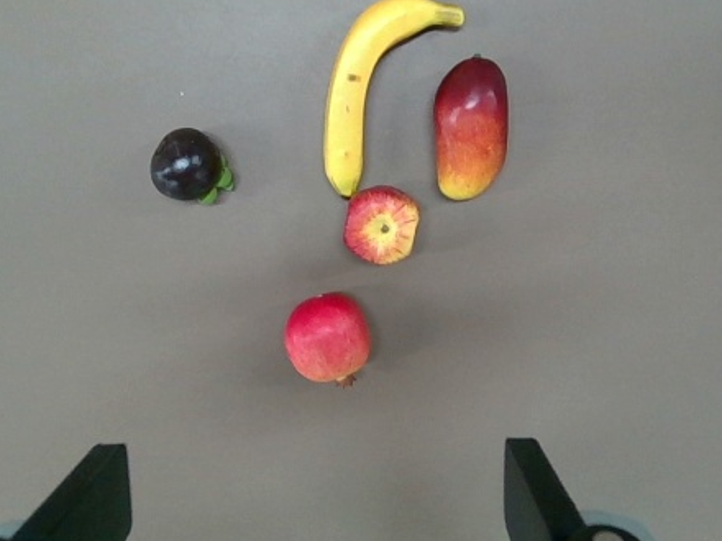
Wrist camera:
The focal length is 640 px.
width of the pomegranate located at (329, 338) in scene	7.5 cm.
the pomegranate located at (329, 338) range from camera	55.2 cm.
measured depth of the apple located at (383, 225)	53.3 cm.
